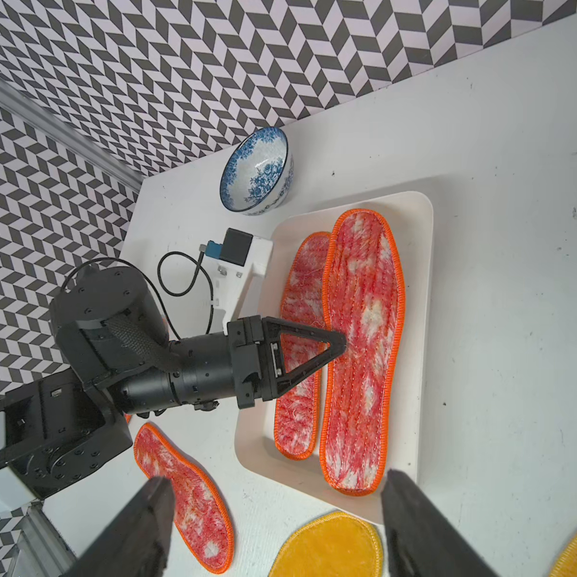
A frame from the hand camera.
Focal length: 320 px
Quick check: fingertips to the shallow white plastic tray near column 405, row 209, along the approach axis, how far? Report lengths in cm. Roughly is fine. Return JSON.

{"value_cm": 27}

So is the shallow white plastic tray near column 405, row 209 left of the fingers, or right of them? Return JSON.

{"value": "right"}

